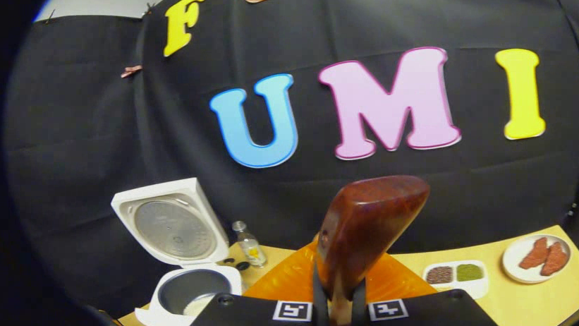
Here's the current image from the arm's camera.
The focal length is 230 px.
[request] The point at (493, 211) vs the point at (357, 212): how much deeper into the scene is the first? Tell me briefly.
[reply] Roughly 41.2 centimetres.
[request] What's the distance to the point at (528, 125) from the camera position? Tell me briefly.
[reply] I'd say 35.9 centimetres.
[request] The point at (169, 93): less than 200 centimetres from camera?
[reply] yes
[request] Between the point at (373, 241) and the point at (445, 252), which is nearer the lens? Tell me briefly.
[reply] The point at (373, 241), I think.
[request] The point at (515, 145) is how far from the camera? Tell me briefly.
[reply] It's 39.8 centimetres away.
